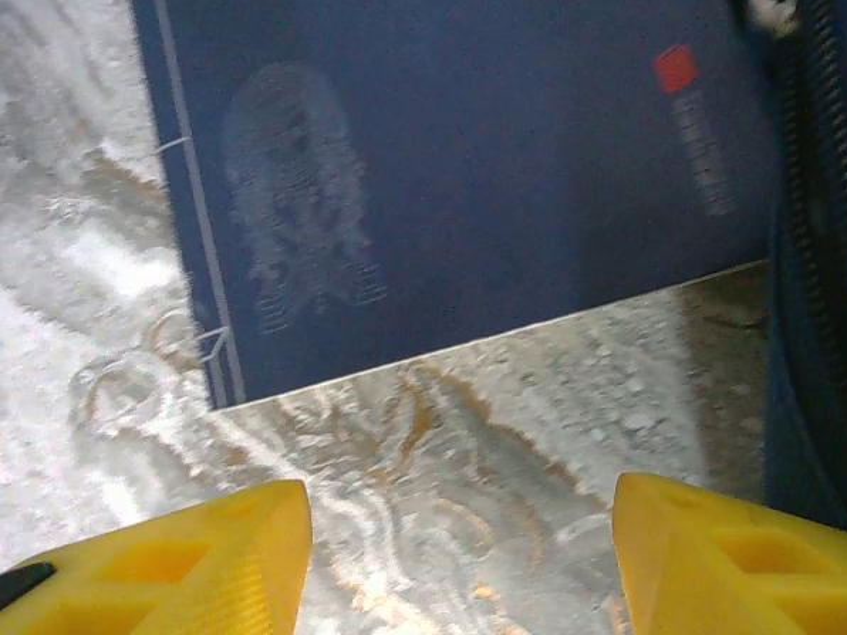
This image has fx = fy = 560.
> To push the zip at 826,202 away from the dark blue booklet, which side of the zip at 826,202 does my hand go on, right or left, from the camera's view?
left
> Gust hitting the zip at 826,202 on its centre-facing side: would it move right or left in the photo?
right
